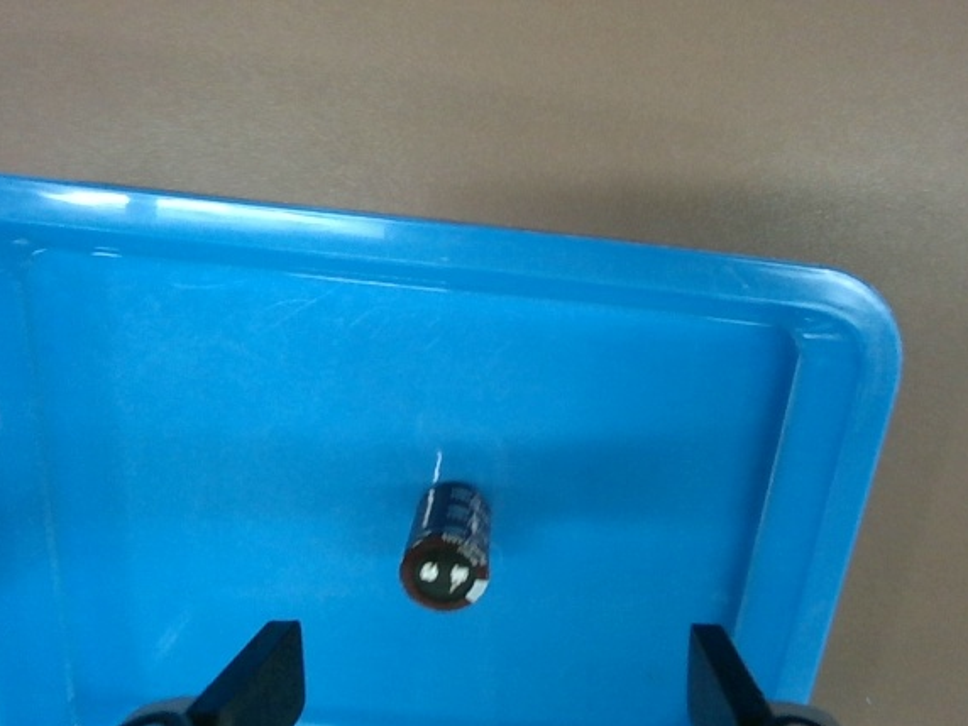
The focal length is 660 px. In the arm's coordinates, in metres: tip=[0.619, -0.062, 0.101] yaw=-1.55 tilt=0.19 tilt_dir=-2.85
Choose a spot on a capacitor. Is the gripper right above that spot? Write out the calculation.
Capacitor: pixel (447, 547)
Where the gripper would land: (497, 497)
Gap right in the image ≈ -0.016 m
Gap up in the image ≈ 0.002 m
Image right, in the arm's axes = (cos(yaw), sin(yaw)) = (cos(-1.55), sin(-1.55)) = (0.021, -1.000)
Image up, in the arm's axes = (-sin(yaw), cos(yaw)) = (1.000, 0.021)
Move = gap right × image right + gap up × image up = -0.016 × (0.021, -1.000) + 0.002 × (1.000, 0.021) = (0.002, 0.016) m
Target = tip + move = (0.619, -0.062) + (0.002, 0.016) = (0.621, -0.046) m
Distance to move = √(0.002² + 0.016²) = 0.016 m
Lined up (within 0.02 m)? 0.016 < 0.02, so yes
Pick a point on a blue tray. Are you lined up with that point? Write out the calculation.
Blue tray: pixel (632, 425)
Where the gripper would land: (497, 497)
Gap right in the image ≈ 0.055 m
Gap up in the image ≈ 0.029 m
Image right, in the arm's axes = (cos(yaw), sin(yaw)) = (cos(-1.55), sin(-1.55)) = (0.021, -1.000)
Image up, in the arm's axes = (-sin(yaw), cos(yaw)) = (1.000, 0.021)
Move = gap right × image right + gap up × image up = 0.055 × (0.021, -1.000) + 0.029 × (1.000, 0.021) = (0.030, -0.054) m
Target = tip + move = (0.619, -0.062) + (0.030, -0.054) = (0.649, -0.116) m
Distance to move = √(0.030² + (-0.054)²) = 0.062 m
Lined up (within 0.02 m)? 0.062 ≥ 0.02, so no
